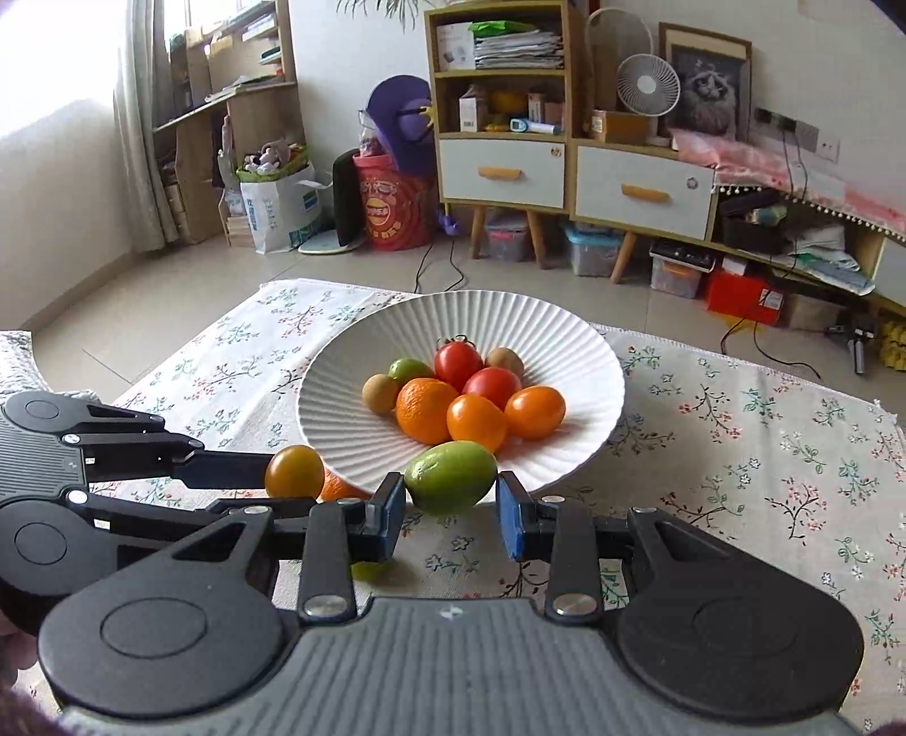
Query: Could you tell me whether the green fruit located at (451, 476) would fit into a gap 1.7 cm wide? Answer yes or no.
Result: No.
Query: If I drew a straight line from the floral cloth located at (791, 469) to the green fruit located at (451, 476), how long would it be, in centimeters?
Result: Just about 26.4 cm.
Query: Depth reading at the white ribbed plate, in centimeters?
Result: 29.7 cm, roughly.
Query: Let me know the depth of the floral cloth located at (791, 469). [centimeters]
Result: 22.5 cm or so.
